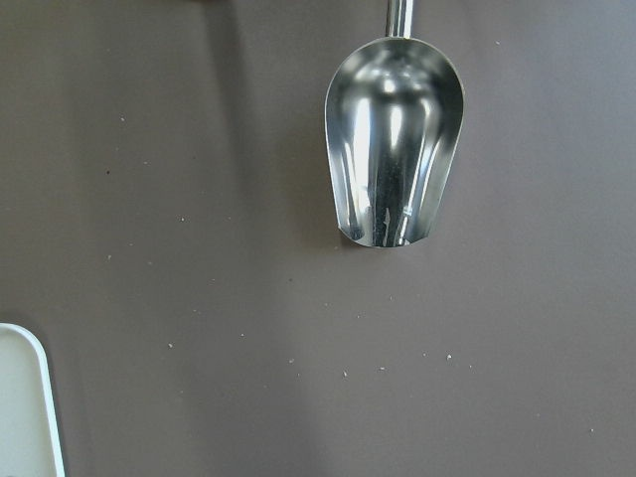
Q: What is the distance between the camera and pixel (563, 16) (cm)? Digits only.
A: 35.3
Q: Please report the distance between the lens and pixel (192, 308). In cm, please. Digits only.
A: 35.8
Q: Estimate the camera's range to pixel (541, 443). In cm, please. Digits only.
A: 34.7
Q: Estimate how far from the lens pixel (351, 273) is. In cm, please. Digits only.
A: 35.5
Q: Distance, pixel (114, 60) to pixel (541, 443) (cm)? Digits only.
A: 44.5
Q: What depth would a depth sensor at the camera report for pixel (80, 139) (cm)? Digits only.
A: 36.4
